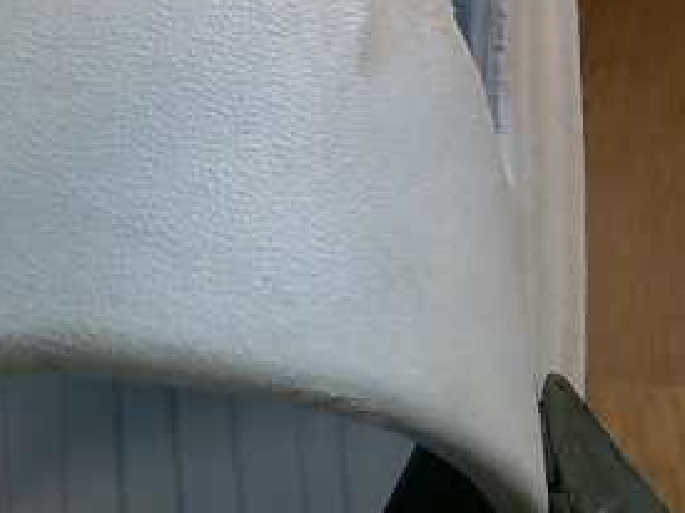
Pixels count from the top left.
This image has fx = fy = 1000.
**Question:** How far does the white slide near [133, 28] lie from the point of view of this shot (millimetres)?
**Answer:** 76 mm

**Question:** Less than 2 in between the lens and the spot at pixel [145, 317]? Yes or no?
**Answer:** no

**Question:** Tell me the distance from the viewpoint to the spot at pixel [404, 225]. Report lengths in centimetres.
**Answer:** 7.3 cm

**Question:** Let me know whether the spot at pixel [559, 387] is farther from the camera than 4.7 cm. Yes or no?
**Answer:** yes

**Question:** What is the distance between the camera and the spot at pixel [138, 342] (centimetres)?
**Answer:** 6.5 cm

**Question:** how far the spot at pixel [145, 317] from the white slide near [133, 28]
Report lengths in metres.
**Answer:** 0.024 m

